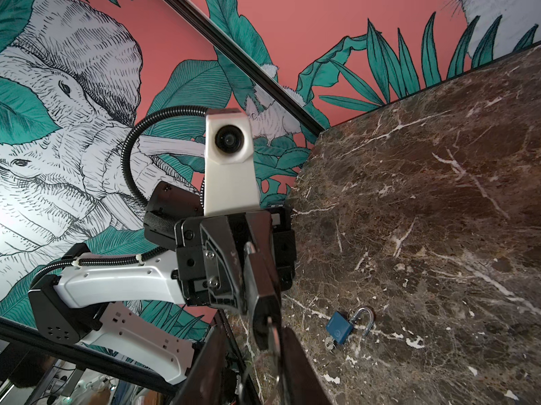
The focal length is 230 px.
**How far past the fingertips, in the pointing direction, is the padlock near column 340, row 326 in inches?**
7.4

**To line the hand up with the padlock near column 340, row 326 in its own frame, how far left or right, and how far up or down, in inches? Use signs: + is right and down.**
6.0, 9.4

